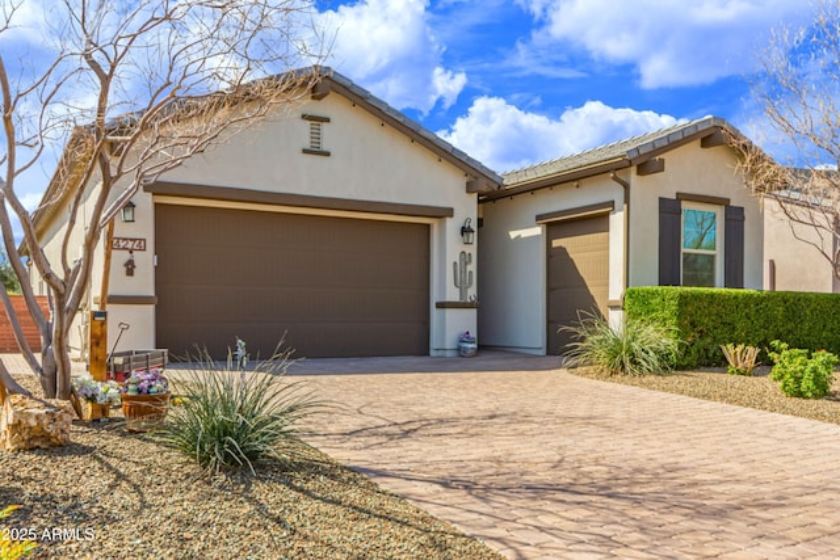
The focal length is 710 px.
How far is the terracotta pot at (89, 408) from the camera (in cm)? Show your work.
Opposite edges: (70, 399), (109, 412)
Actual span ≈ 34.0 cm
Span in the image = √((109 − 70)² + (412 − 399)²) = 41 px
Depth = focal length × actual span ÷ span in the image = 710 × 34.0 ÷ 41 = 588.8 cm
